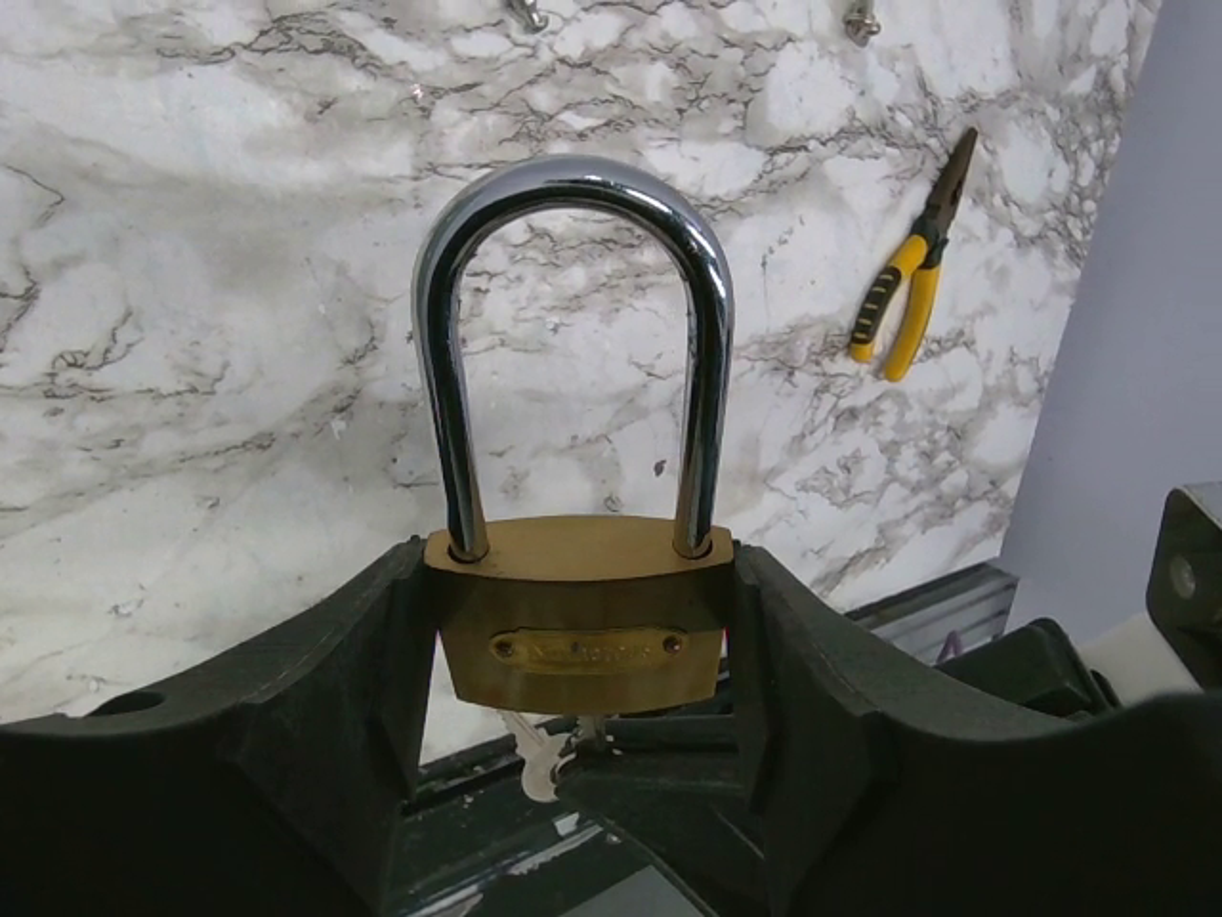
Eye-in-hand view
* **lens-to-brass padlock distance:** 5 inches.
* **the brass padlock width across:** 2 inches.
